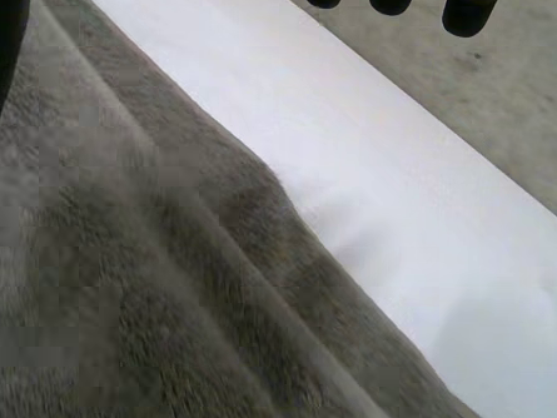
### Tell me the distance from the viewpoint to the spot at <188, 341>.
That's 18.5cm.

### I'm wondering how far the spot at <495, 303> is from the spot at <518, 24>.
31.7cm or so.

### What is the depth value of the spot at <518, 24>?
Somewhere near 50.8cm.

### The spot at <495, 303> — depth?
Around 33.9cm.

